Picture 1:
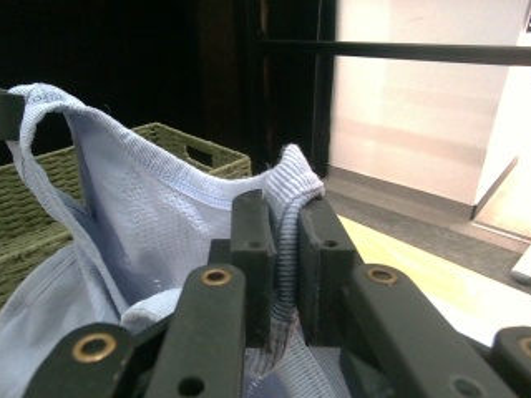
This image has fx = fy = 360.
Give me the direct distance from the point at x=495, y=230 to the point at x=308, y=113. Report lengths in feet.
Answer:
3.1
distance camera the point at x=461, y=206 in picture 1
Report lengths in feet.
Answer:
5.4
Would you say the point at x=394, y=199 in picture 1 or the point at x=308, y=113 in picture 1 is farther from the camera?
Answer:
point at x=394, y=199 in picture 1
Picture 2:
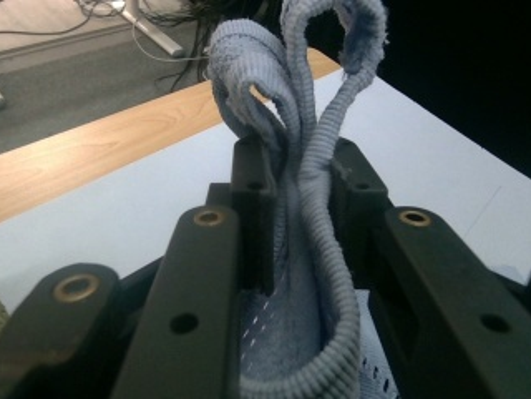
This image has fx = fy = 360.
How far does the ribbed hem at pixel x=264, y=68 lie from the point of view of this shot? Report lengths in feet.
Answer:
0.3
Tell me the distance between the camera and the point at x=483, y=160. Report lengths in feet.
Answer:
1.7
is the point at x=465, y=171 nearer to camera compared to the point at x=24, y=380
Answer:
No
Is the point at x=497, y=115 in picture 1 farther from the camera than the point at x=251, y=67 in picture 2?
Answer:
Yes
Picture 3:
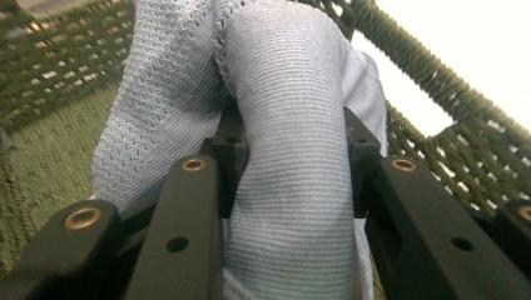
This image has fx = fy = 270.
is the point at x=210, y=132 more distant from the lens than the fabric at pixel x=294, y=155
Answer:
Yes
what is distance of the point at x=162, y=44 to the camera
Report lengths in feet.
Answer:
0.3
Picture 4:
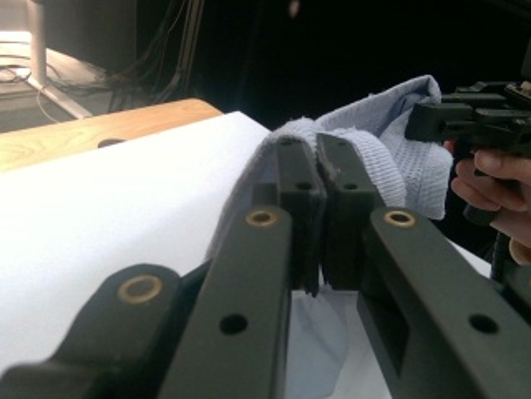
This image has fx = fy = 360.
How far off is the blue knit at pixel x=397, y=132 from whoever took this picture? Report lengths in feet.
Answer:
0.7
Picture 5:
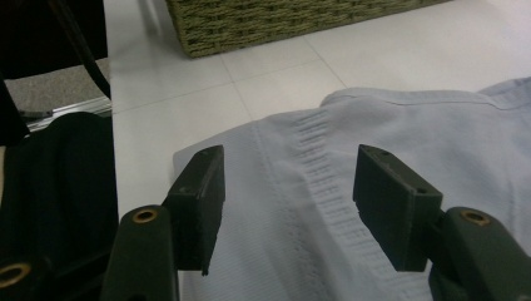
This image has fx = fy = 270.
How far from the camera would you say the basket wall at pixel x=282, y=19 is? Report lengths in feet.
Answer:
0.9
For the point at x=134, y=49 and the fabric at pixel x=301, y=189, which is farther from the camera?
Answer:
point at x=134, y=49
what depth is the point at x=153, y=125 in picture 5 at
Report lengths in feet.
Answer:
0.7
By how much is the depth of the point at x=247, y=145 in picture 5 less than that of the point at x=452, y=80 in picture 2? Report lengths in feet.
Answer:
3.0
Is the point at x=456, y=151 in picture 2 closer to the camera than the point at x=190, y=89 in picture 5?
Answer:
No
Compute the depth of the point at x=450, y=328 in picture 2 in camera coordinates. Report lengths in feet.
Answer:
0.2
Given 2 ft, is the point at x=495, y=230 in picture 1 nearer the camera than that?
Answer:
No
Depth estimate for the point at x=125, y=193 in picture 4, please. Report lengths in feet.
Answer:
1.4
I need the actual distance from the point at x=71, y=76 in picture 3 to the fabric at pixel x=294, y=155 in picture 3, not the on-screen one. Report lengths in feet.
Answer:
0.8
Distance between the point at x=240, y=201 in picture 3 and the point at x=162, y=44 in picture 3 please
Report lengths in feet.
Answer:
0.2
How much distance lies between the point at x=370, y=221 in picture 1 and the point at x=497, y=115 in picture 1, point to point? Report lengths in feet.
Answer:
2.1
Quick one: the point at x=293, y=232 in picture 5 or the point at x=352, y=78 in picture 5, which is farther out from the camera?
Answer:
point at x=352, y=78 in picture 5
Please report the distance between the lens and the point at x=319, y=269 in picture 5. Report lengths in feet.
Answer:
0.4
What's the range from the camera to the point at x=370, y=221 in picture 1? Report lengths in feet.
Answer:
5.6
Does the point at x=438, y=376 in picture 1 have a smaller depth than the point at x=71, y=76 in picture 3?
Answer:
Yes
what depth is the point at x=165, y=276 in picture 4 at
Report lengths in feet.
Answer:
0.2
